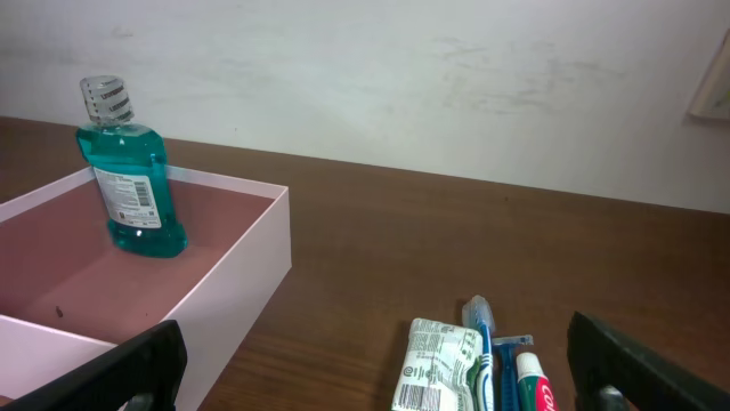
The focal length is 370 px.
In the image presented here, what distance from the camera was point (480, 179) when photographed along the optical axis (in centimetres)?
61.4

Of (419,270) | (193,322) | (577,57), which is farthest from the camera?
(577,57)

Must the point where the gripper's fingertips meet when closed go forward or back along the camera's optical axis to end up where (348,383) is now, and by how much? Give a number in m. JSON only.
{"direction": "forward", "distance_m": 0.177}

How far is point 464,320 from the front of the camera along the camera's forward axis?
1.070ft

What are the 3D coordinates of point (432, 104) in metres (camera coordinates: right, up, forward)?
(0.110, 0.154, 0.571)

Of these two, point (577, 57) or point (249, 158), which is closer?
point (577, 57)

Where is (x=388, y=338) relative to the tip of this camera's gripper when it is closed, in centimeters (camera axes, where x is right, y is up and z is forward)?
(2.3, -7.8, 21.7)

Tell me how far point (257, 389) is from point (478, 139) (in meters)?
0.47

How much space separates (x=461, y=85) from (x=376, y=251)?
29.6 cm

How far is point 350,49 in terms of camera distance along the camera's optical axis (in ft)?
1.82

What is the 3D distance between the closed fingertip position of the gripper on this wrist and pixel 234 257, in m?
0.18

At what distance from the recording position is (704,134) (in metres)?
0.52

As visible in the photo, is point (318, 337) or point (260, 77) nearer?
point (318, 337)

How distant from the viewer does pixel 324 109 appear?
1.985 feet

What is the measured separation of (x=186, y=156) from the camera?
0.61 metres

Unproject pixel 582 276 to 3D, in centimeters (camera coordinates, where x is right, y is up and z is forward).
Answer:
(24.3, -8.0, 40.6)

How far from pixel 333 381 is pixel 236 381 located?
7.0 cm

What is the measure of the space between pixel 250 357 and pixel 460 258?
24.5 centimetres

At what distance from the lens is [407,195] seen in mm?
547

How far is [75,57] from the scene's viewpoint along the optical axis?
25.16 inches

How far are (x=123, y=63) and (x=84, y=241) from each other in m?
0.42

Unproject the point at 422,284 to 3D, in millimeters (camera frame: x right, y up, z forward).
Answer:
(62, -82, 376)

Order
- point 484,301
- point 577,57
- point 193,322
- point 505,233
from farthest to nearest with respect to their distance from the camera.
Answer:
point 577,57, point 505,233, point 484,301, point 193,322

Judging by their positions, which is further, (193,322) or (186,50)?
(186,50)

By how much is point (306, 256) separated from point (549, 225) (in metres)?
0.33

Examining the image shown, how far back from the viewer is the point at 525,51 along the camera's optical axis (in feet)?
1.69

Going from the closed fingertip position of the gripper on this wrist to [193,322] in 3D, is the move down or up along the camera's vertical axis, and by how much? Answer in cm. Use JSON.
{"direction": "down", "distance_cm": 3.3}
